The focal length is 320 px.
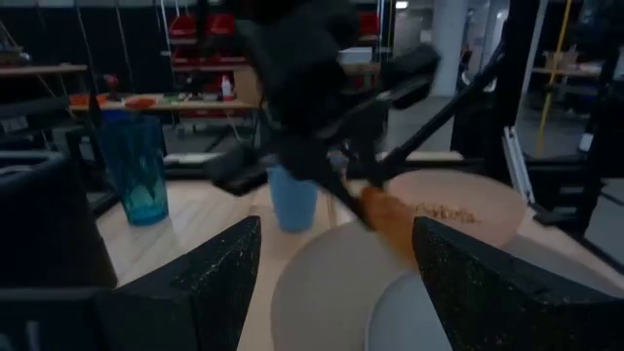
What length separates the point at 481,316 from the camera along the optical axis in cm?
7.2

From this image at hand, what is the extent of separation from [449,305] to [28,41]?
208.78 inches

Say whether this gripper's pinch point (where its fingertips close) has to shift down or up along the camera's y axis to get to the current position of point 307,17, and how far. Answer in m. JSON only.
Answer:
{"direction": "up", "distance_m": 0.112}

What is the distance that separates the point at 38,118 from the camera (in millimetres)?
3134

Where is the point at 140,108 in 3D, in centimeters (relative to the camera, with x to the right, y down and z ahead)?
(-145.1, -58.4, 262.5)

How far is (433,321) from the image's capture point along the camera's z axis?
0.299m

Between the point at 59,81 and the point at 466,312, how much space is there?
15.236 ft

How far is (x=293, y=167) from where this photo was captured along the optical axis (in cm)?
22.2

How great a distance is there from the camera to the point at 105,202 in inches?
21.18

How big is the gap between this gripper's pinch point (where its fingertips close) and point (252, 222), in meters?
0.032

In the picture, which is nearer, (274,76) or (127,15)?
(274,76)

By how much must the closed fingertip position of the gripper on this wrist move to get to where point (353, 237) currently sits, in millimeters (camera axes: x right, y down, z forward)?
(45, 64, 338)

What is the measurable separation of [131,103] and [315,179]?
3034 millimetres

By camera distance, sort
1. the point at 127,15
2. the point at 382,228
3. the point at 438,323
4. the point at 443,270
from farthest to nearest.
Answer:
the point at 127,15 → the point at 438,323 → the point at 382,228 → the point at 443,270

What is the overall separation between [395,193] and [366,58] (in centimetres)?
206.3

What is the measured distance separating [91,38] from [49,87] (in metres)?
0.807

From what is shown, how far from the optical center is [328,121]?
0.227 m

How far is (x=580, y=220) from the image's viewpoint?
649 mm

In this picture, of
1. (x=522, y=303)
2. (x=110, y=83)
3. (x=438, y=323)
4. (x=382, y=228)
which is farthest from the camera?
(x=110, y=83)

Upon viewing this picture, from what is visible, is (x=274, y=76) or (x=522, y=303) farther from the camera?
(x=274, y=76)

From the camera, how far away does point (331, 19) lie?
7.37 inches

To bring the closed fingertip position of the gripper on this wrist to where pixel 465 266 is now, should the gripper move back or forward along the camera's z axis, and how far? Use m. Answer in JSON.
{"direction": "back", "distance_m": 0.033}

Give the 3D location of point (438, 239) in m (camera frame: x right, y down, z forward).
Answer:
(0.035, 0.017, 0.089)

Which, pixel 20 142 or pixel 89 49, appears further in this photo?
pixel 89 49

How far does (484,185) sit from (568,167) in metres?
0.318

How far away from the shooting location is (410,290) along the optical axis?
334 mm

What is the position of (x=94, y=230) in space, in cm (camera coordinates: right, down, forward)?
(-23.3, 5.5, 33.2)
